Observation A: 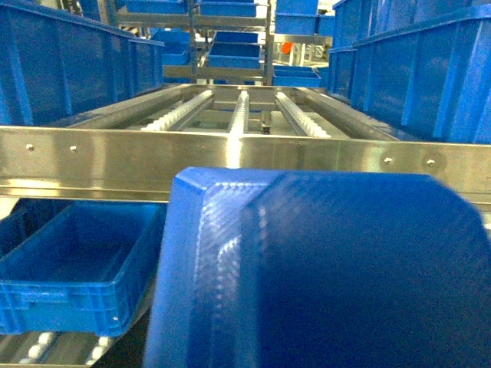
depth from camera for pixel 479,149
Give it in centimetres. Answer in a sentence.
The depth of pixel 479,149 is 37.6 centimetres.

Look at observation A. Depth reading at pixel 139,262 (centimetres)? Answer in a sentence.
The image puts pixel 139,262 at a depth of 84.4 centimetres.

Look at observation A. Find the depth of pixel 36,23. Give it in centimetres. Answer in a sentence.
The scene depth at pixel 36,23 is 42.4 centimetres.

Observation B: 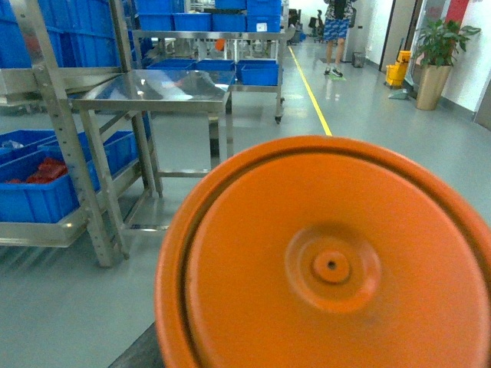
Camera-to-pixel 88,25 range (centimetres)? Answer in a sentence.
From where the picture was taken, pixel 88,25 is about 135.0 centimetres away.

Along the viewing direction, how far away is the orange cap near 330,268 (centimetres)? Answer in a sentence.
Along the camera's viewing axis, the orange cap near 330,268 is 9.0 centimetres out.

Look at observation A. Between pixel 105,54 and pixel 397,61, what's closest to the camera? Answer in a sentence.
Out of pixel 105,54 and pixel 397,61, closest to the camera is pixel 397,61.

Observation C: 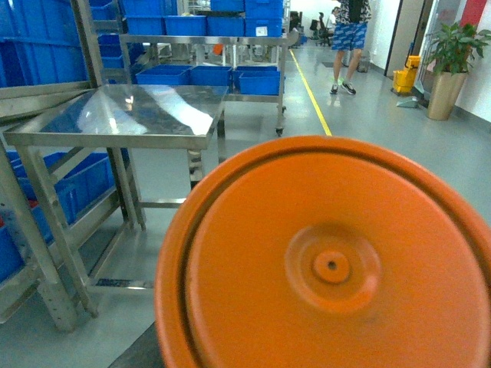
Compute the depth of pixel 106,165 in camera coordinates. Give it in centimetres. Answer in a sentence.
The estimated depth of pixel 106,165 from the camera is 159.6 centimetres.

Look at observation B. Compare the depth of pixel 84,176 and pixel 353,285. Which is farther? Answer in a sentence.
Between pixel 84,176 and pixel 353,285, the more distant from the lens is pixel 84,176.

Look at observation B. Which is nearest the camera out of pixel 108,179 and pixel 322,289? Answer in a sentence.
Of pixel 108,179 and pixel 322,289, nearest the camera position is pixel 322,289.

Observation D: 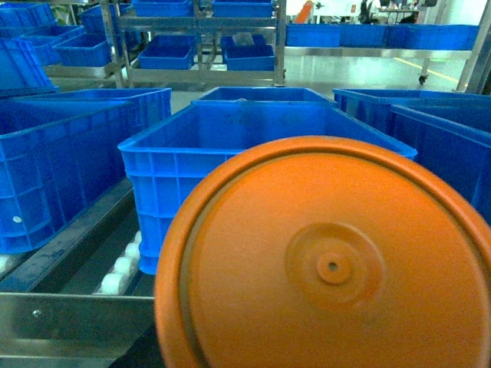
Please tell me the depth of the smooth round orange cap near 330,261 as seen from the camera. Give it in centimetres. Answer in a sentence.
The range from the camera to the smooth round orange cap near 330,261 is 11.1 centimetres.

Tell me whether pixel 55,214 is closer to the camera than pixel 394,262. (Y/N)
N.

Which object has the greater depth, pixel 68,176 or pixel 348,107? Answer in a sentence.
Between pixel 68,176 and pixel 348,107, the more distant from the lens is pixel 348,107.

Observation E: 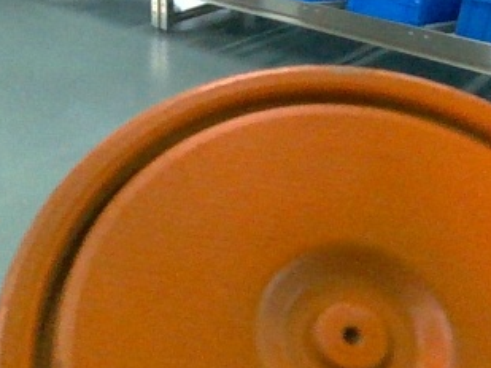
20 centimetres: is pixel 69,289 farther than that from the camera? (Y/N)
N.

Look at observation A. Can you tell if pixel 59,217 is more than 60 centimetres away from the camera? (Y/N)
Y.

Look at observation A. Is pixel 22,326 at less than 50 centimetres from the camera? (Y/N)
N.

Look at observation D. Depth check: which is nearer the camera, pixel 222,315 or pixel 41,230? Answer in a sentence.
Of pixel 222,315 and pixel 41,230, the lower depth value goes to pixel 222,315.

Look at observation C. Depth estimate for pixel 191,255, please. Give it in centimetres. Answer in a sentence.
Along the camera's viewing axis, pixel 191,255 is 9.1 centimetres out.

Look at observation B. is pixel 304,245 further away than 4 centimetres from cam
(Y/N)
Y.

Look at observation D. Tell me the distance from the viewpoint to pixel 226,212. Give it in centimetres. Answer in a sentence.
From where the picture was taken, pixel 226,212 is about 12.7 centimetres away.

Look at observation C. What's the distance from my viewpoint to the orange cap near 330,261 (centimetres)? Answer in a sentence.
Measured from the camera, the orange cap near 330,261 is 9.4 centimetres away.

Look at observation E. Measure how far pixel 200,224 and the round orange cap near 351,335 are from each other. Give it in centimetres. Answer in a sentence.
distance from pixel 200,224 to the round orange cap near 351,335 is roughly 3.2 centimetres

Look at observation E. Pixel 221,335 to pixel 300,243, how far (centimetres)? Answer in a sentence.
distance from pixel 221,335 to pixel 300,243 is roughly 2.2 centimetres

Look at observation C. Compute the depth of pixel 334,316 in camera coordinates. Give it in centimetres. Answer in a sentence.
The image puts pixel 334,316 at a depth of 8.8 centimetres.

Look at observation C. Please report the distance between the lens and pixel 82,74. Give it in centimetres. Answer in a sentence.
The z-distance from the camera to pixel 82,74 is 130.1 centimetres.

